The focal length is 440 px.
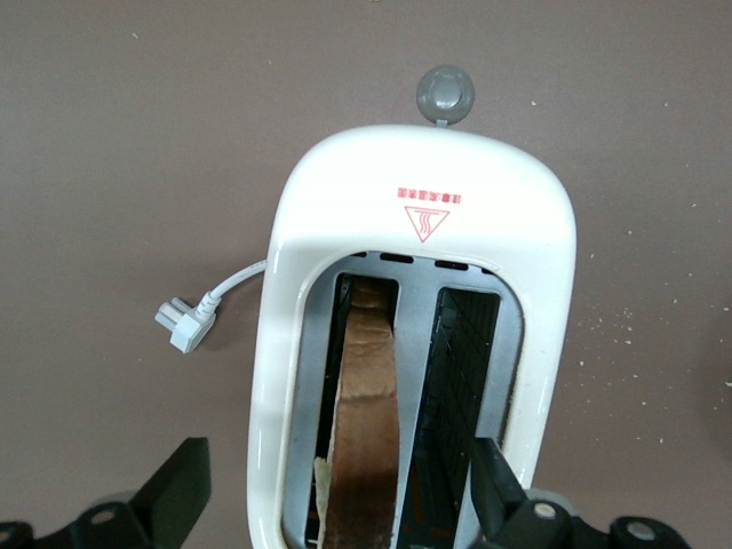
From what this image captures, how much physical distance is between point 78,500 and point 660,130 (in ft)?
1.808

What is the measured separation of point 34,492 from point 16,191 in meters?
0.255

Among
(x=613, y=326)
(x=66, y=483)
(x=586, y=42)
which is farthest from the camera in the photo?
(x=66, y=483)

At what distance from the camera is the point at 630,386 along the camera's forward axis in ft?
1.142

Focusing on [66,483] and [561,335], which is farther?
[66,483]

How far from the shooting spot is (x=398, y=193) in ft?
0.549

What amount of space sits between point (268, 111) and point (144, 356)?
21.5 centimetres

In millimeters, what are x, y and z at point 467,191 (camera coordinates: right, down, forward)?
(37, -33, 167)

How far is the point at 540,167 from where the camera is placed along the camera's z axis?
0.174 meters

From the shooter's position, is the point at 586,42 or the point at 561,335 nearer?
the point at 561,335

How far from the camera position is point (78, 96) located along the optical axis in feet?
1.052

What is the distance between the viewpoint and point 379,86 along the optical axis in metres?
0.314

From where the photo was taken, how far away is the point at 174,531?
0.404ft

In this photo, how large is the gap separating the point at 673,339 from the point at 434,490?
0.244 meters

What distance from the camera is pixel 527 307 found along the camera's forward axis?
0.575 ft

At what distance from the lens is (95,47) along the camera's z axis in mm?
315

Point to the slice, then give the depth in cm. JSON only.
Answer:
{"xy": [366, 402], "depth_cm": 13.7}

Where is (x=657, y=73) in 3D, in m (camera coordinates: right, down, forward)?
(0.201, -0.144, 0.307)
